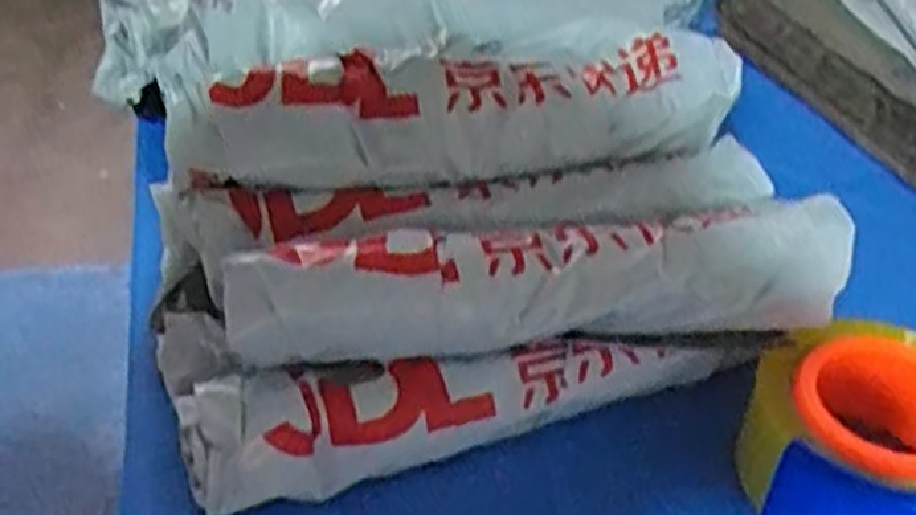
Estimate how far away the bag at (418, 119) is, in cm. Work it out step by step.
Edges: (164, 137), (739, 89)
Actual size ≈ 26.5 cm
Size in the image = √((739 − 164)² + (137 − 89)²) = 577 px
Focal length ≈ 1030 px
Distance = focal length × actual size / size in the image = 1030 × 26.5 / 577 = 47.3 cm
